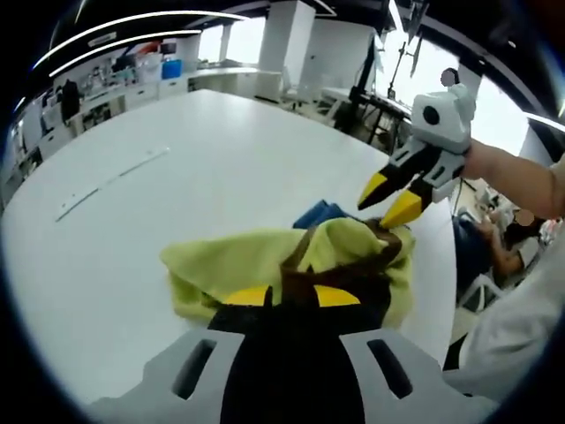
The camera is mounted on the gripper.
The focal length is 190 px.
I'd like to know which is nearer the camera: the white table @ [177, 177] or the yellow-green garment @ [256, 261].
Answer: the yellow-green garment
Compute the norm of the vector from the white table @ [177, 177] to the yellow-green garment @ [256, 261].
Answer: about 20.9 centimeters
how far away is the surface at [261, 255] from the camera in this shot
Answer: about 13.9 centimeters
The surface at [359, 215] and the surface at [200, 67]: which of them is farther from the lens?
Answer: the surface at [200, 67]
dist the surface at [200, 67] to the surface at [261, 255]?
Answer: about 501.0 centimeters
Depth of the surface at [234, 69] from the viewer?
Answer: about 243.5 centimeters
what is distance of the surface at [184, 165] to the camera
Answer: about 27.5 centimeters
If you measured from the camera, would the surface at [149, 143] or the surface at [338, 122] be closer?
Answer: the surface at [149, 143]
